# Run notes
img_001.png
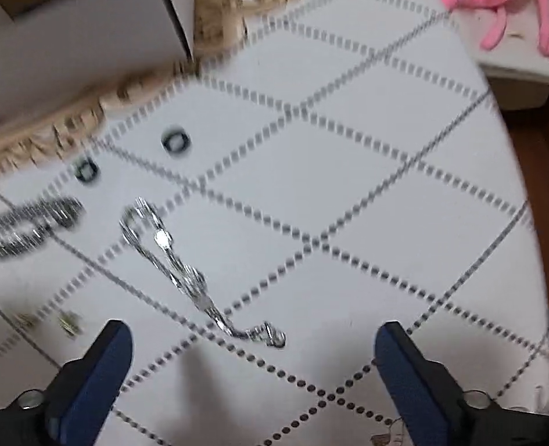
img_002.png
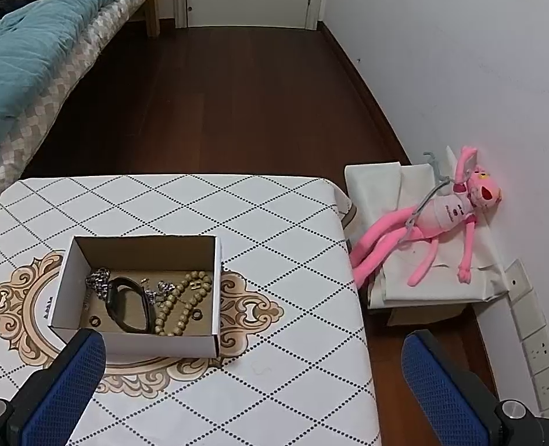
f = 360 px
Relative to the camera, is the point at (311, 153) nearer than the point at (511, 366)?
No.

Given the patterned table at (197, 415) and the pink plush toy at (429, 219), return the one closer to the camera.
The patterned table.

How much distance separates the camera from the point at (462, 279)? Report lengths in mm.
Roughly 762 mm.

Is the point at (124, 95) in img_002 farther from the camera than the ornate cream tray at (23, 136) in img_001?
Yes.

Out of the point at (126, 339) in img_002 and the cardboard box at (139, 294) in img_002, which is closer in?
The point at (126, 339) in img_002.

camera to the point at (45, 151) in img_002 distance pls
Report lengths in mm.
Roughly 1202 mm.

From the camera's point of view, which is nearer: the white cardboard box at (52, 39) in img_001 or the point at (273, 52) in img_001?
The white cardboard box at (52, 39) in img_001.

